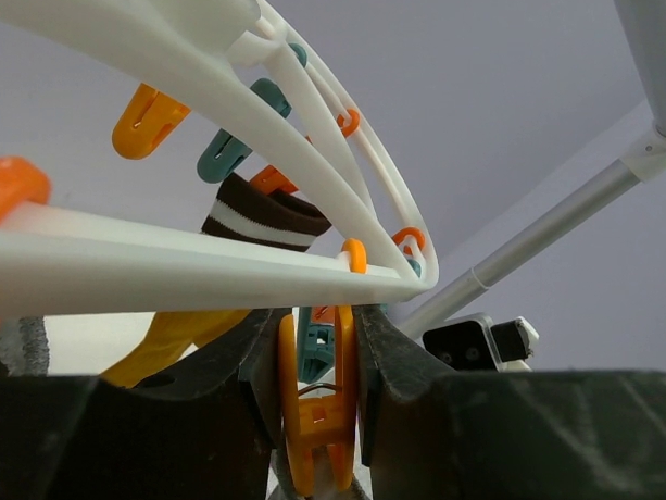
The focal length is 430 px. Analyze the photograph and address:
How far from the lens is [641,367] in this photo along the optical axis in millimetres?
616

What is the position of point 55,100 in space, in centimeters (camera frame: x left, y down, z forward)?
(26.8, -14.4, 41.0)

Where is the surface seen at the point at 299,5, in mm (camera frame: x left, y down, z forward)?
(32, -235, 409)

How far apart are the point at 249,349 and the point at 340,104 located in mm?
145

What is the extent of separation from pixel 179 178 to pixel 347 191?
0.46 metres

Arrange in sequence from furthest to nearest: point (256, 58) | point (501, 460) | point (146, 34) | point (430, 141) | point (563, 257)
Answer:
1. point (563, 257)
2. point (430, 141)
3. point (256, 58)
4. point (146, 34)
5. point (501, 460)

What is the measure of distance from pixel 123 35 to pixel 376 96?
19.03 inches

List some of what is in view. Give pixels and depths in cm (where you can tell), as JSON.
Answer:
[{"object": "mustard sock", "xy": [171, 339]}, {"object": "orange clip", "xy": [317, 415], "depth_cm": 11.5}]

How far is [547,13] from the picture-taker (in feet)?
1.69

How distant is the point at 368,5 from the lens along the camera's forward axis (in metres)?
0.43

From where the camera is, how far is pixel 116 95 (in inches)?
16.69

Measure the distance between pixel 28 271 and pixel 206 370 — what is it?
0.117 feet

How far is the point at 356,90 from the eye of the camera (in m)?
0.51

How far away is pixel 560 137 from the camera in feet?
2.31

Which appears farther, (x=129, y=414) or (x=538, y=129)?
(x=538, y=129)

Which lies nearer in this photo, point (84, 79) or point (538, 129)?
point (84, 79)

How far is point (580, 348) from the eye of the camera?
2.225ft

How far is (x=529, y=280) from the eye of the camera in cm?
75.7
